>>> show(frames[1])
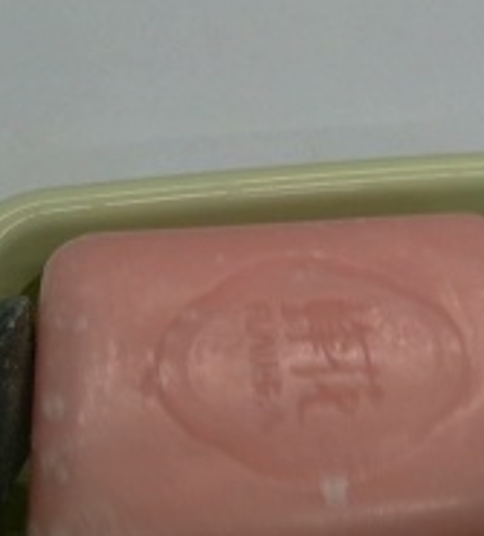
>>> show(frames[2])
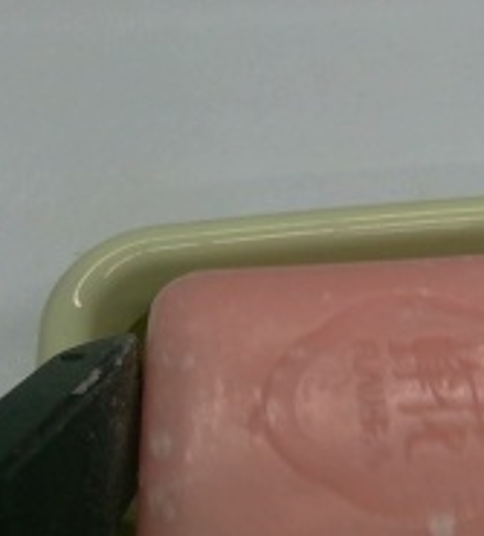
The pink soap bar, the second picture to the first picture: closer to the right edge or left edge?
Left edge.
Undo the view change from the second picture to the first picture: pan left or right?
Left.
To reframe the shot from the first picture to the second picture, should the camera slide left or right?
Left.
